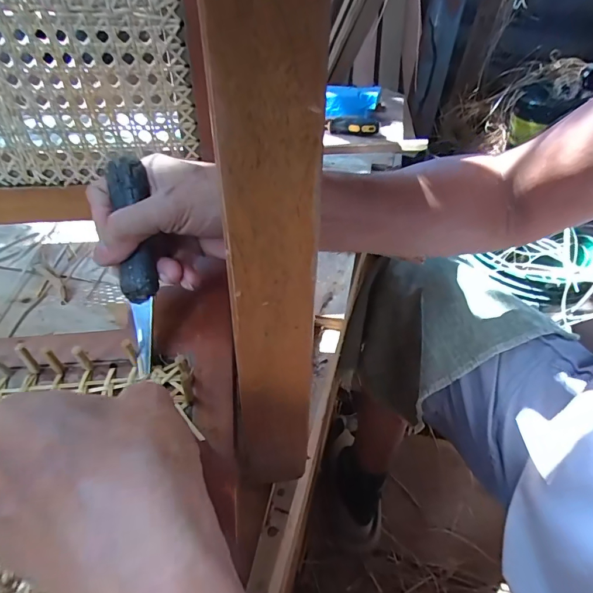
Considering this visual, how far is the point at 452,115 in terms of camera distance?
2372mm

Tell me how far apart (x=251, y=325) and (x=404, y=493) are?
2.485 ft

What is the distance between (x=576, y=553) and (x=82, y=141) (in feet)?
1.60

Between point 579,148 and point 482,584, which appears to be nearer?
point 579,148

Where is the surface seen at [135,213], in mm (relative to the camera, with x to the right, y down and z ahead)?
(-93, -48, 236)

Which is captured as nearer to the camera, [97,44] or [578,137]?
[578,137]

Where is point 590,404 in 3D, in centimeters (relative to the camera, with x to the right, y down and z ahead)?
(23.7, 8.7, 32.9)

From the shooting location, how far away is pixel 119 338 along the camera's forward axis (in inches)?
10.57

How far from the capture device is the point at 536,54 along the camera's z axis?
225.3 centimetres

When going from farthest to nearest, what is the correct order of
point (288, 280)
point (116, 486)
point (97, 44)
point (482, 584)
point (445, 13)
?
point (445, 13) > point (482, 584) > point (97, 44) > point (288, 280) > point (116, 486)

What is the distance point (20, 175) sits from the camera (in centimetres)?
37.5

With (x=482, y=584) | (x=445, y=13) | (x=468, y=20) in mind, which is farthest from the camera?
(x=468, y=20)

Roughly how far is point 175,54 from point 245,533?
36.0cm

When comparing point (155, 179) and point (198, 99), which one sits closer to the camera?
point (155, 179)

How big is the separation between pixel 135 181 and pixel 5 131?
19.1 cm

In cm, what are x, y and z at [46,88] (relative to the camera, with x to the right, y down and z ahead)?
(-20.6, -17.1, 33.4)

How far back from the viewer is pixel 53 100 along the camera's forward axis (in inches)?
13.40

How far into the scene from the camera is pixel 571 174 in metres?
0.29

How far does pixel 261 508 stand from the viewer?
0.862ft

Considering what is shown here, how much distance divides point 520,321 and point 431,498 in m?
0.47

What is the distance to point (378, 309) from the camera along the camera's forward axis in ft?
1.99

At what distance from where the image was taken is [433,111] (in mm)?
1462

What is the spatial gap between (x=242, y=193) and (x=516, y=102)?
2526mm
